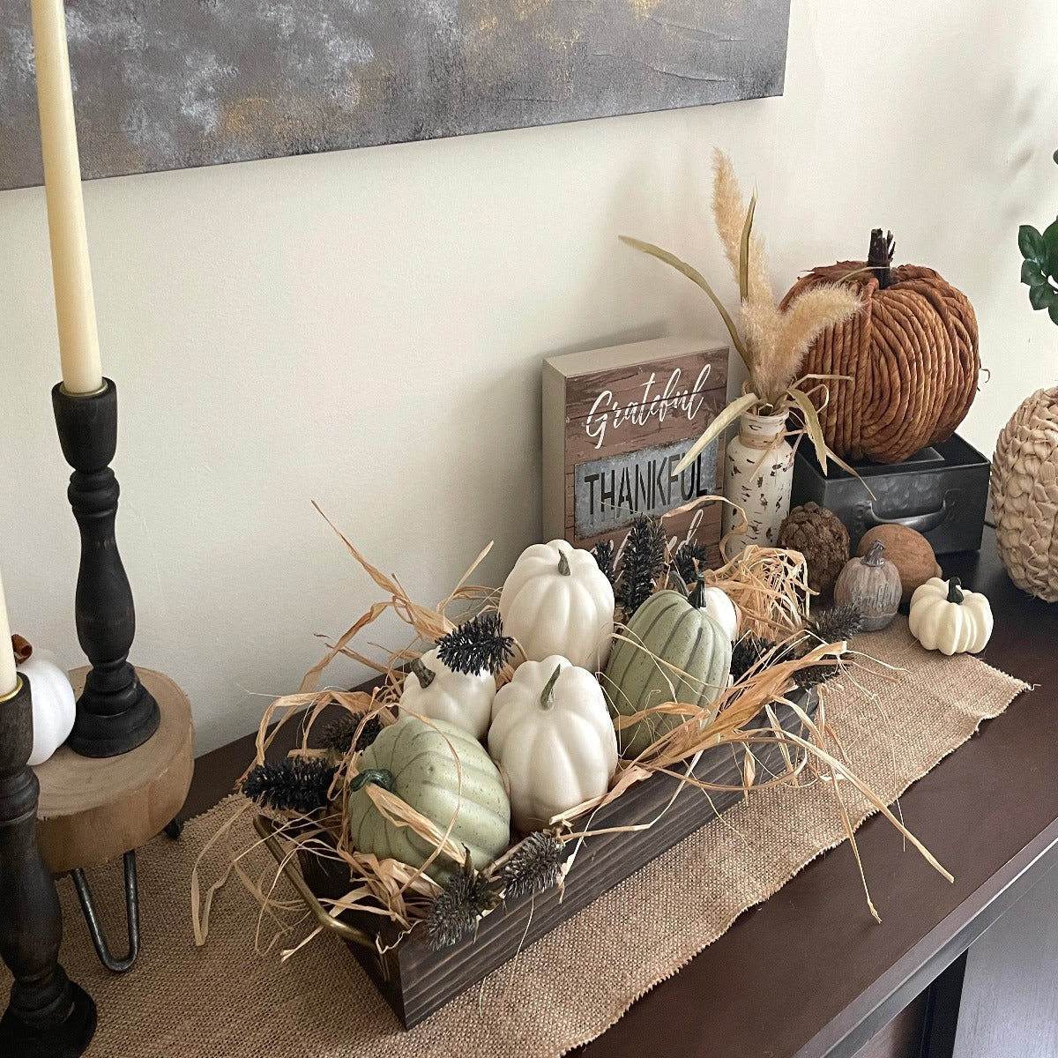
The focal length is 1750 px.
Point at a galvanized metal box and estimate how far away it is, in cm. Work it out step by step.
Pixel: (905, 493)
Edges: (794, 485), (987, 499)
Apparent span = sqrt((987 - 794)^2 + (499 - 485)^2) = 194 px
Actual span ≈ 17.4 cm
Distance from the camera = focal length * actual span / apparent span = 1750 * 17.4 / 194 = 157.0 cm
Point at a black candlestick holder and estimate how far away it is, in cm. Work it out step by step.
Pixel: (102, 582)
Edges: (84, 395), (115, 753)
Apparent span = sqrt((115 - 84)^2 + (753 - 395)^2) = 359 px
Actual span ≈ 23.6 cm
Distance from the camera = focal length * actual span / apparent span = 1750 * 23.6 / 359 = 115.0 cm
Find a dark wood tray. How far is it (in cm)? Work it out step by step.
Pixel: (540, 911)
Edges: (363, 966), (815, 704)
Apparent span = sqrt((815 - 363)^2 + (966 - 704)^2) = 522 px
Actual span ≈ 35.2 cm
Distance from the camera = focal length * actual span / apparent span = 1750 * 35.2 / 522 = 118.0 cm
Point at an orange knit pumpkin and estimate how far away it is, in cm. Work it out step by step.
Pixel: (893, 358)
Edges: (890, 234), (895, 461)
Apparent span = sqrt((895 - 890)^2 + (461 - 234)^2) = 227 px
Actual span ≈ 19.9 cm
Distance from the camera = focal length * actual span / apparent span = 1750 * 19.9 / 227 = 153.4 cm
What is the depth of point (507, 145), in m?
1.373
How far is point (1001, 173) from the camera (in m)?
1.824
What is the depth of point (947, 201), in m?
1.776
